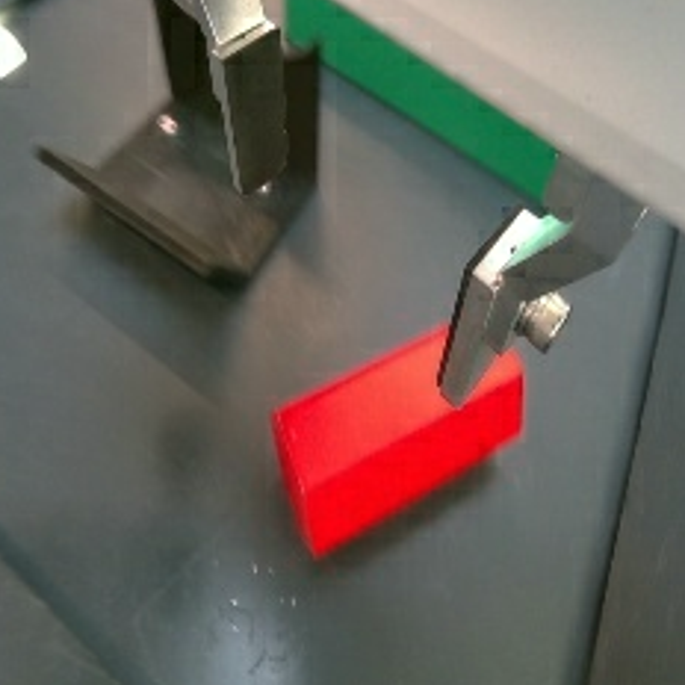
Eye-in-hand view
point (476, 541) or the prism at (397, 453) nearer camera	The prism at (397, 453).
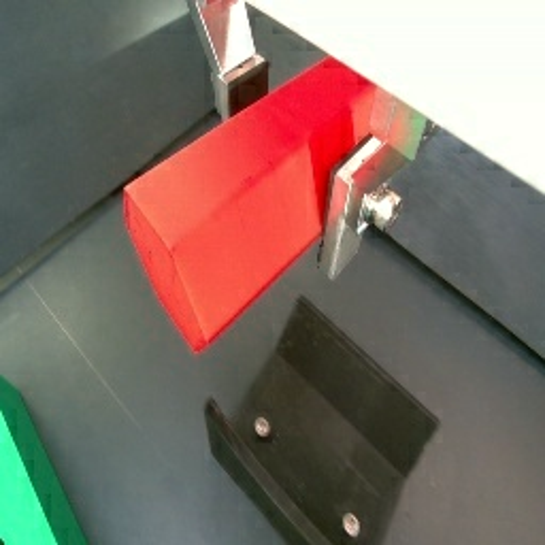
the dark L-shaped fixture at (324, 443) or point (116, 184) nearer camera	The dark L-shaped fixture at (324, 443).
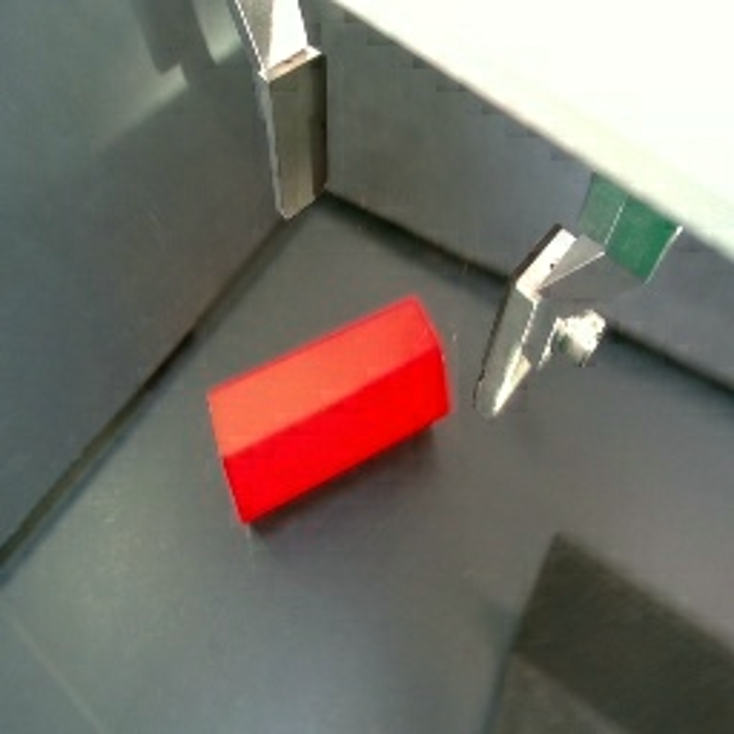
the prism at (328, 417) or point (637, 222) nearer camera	Point (637, 222).
